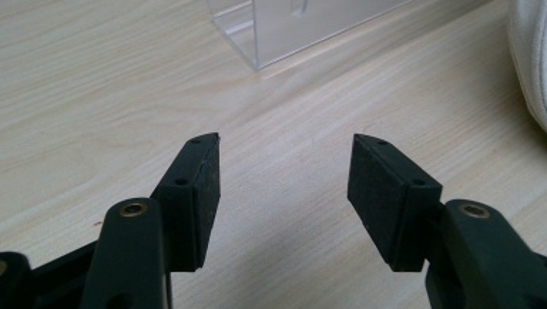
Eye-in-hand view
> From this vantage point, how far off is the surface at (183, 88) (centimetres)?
~19cm
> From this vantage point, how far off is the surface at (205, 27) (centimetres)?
~22cm
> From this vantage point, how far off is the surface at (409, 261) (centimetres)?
~8cm
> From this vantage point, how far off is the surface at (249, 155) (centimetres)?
~16cm
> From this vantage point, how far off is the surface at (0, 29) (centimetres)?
~22cm
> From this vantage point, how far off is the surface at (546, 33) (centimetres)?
~14cm
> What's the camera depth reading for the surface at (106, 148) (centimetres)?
~16cm
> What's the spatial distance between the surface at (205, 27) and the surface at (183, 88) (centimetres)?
~6cm
